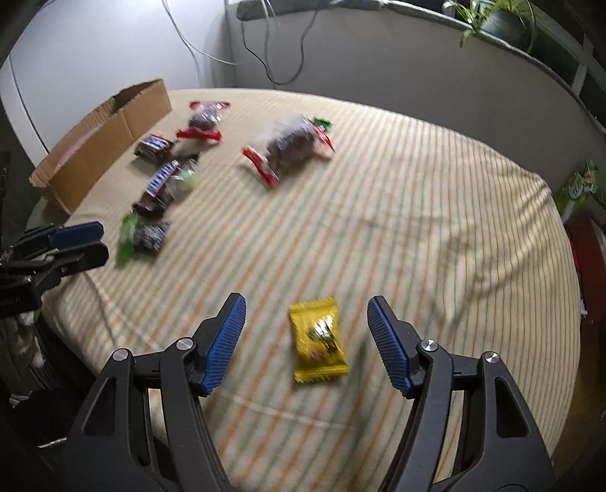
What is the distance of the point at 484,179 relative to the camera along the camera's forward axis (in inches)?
8.05

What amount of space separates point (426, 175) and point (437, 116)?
450 mm

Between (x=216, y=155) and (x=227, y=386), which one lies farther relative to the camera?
(x=216, y=155)

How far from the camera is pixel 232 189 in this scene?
196mm

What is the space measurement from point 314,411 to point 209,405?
0.062 meters

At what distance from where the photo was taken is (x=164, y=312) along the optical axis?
0.135 meters

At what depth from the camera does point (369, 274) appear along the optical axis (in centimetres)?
15.1

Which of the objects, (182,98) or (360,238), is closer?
(360,238)

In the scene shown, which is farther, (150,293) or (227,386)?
(150,293)

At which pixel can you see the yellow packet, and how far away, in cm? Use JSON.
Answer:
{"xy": [318, 339], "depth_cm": 11.8}

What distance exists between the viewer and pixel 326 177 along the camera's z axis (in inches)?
7.98

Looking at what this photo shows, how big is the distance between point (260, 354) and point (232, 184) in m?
0.144

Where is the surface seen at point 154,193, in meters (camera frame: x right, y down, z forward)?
(-0.133, -0.042, 0.175)

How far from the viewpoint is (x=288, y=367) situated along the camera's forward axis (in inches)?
4.71

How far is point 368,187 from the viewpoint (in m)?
0.195

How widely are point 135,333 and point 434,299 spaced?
209 millimetres

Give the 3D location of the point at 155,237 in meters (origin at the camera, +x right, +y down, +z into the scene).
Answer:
(-0.117, -0.002, 0.157)

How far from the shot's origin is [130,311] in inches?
5.23
